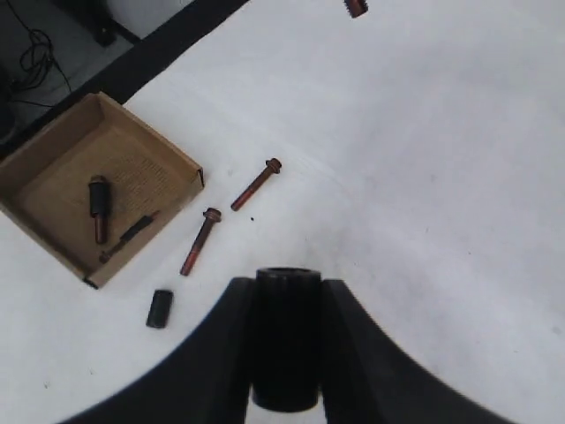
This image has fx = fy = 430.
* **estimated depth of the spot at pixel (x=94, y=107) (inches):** 19.0
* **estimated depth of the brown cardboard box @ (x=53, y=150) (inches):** 18.6
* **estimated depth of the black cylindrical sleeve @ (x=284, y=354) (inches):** 4.2
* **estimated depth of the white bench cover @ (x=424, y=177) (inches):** 19.2
